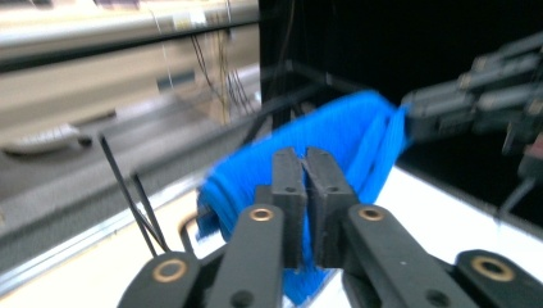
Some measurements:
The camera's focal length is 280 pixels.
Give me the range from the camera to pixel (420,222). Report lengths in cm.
47.3 centimeters
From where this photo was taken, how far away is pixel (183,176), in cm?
147.2 centimeters
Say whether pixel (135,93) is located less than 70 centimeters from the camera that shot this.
no
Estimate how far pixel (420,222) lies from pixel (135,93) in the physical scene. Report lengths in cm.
132.8 centimeters
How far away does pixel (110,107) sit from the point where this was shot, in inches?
50.9 inches
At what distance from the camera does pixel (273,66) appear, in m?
1.445 meters
